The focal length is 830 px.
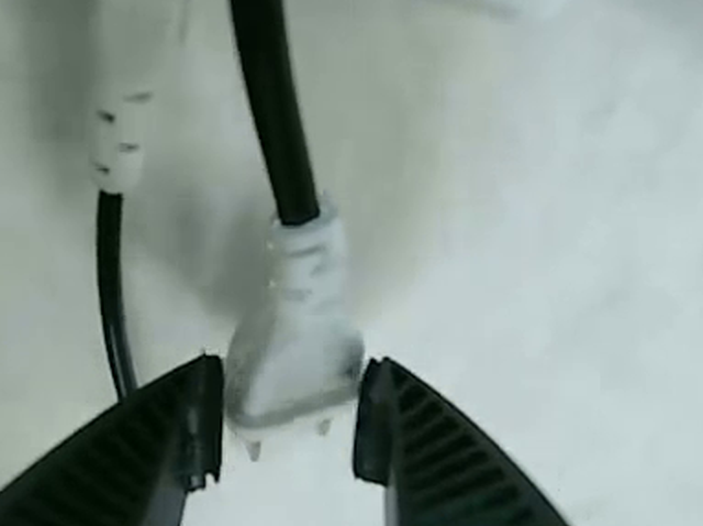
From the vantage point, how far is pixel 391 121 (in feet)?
0.384

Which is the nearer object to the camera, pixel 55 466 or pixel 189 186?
pixel 55 466

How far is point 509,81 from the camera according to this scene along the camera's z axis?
115 millimetres

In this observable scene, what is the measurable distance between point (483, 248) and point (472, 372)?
2.3cm

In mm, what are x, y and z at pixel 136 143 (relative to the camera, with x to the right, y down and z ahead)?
(-29, -16, 112)

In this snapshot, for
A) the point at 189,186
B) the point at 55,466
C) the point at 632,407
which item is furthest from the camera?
the point at 632,407

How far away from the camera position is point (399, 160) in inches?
4.73

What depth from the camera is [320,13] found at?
109mm

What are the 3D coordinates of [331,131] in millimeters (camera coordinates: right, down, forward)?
(-3, -19, 117)

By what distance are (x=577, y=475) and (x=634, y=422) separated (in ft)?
0.047

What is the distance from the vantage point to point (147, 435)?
0.109 metres

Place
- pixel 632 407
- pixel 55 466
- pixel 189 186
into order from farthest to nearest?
pixel 632 407 → pixel 189 186 → pixel 55 466

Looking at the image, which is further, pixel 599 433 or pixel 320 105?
pixel 599 433

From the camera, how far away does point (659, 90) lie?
117mm

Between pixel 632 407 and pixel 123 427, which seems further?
pixel 632 407

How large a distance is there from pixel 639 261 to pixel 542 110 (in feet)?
0.096

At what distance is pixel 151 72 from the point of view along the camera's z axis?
10.8cm

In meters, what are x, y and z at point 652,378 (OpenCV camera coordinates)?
(0.048, 0.019, 0.141)

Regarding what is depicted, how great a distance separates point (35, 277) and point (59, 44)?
0.038 m

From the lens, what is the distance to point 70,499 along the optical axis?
3.76 inches

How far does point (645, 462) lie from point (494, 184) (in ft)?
0.199

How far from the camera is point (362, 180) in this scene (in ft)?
0.398

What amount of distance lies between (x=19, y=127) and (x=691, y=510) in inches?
5.14
